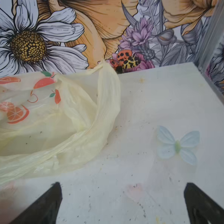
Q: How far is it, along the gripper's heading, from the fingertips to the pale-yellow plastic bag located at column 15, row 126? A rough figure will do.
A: 27 cm.
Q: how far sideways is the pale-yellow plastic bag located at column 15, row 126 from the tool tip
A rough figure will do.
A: Left: 32 cm.
